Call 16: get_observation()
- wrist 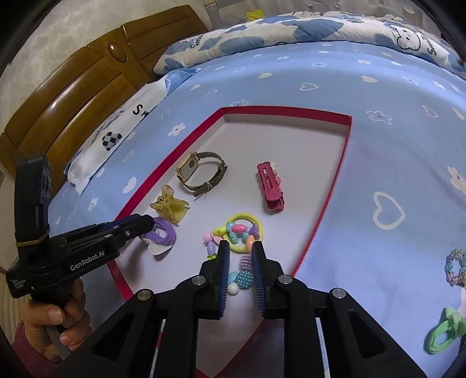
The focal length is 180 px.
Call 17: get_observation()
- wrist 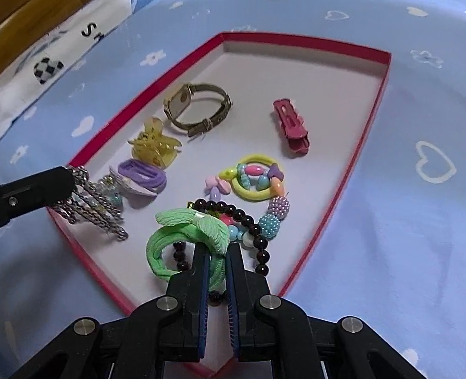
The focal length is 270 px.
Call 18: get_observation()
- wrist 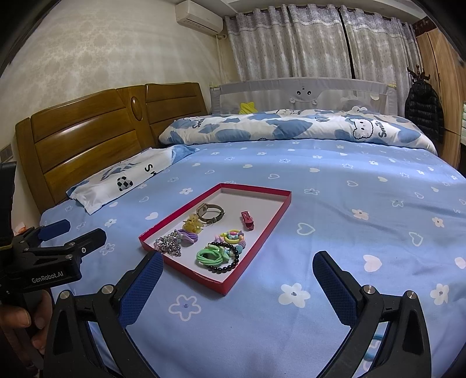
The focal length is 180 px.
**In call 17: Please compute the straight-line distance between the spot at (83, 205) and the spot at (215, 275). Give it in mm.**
That's roughly 100 millimeters.

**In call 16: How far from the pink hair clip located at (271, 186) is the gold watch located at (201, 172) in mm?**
The distance is about 108 millimeters.

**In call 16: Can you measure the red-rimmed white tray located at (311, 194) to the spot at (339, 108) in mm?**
Approximately 162 millimeters.

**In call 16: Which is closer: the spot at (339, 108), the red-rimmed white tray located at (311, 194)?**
Pretty sure it's the red-rimmed white tray located at (311, 194).

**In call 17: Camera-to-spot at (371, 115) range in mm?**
The camera is 167 millimeters from the spot at (371, 115).

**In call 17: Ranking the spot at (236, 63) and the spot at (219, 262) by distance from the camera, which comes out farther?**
Looks like the spot at (236, 63).

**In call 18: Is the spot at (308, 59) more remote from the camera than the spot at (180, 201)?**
Yes

